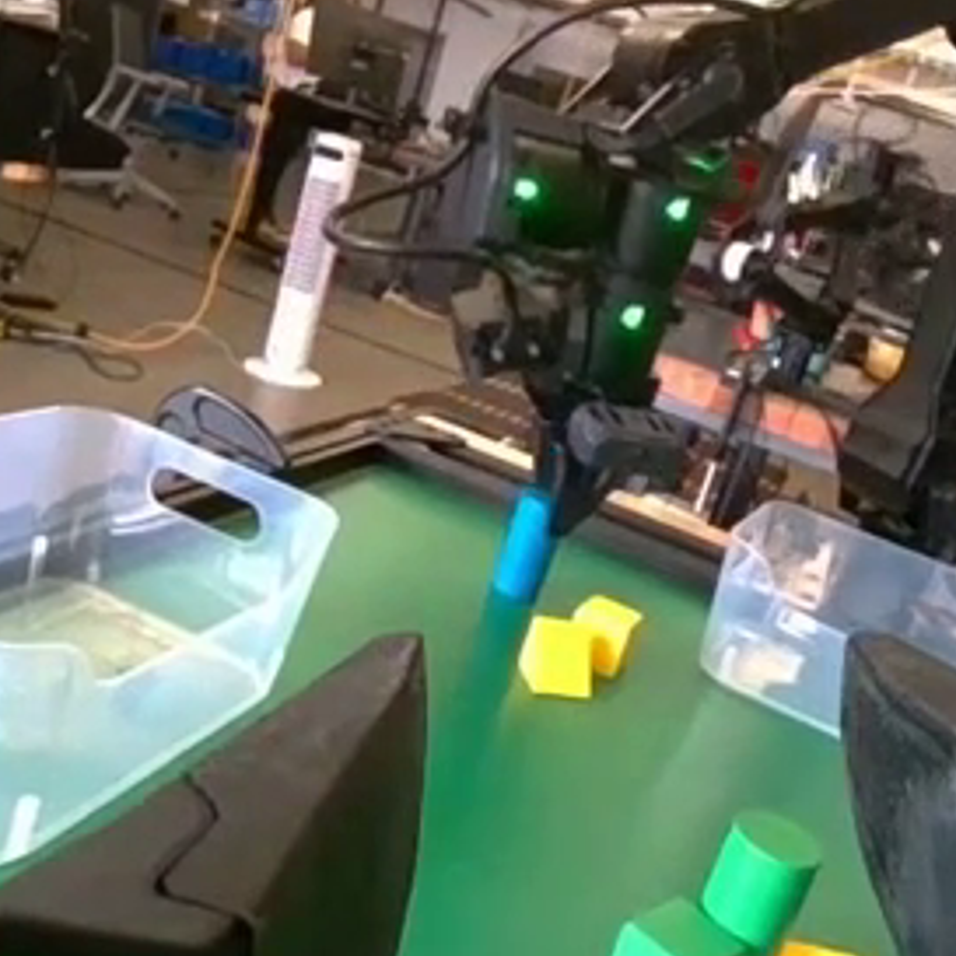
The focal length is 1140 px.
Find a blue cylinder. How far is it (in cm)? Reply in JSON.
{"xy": [523, 558], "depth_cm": 64.7}
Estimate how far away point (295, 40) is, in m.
4.860
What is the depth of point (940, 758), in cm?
8.9
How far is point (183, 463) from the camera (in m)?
0.493
